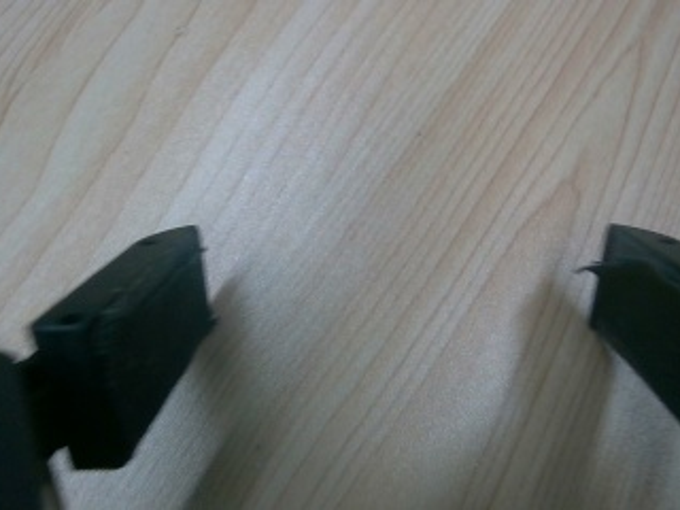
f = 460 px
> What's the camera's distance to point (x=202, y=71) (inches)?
about 5.0 inches
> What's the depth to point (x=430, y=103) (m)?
about 0.121 metres
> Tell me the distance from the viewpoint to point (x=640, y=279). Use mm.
about 73 millimetres
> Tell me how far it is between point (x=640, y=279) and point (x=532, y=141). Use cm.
about 5.4 centimetres
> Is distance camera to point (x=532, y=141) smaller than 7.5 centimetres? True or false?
false
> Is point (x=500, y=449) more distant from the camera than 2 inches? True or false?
true
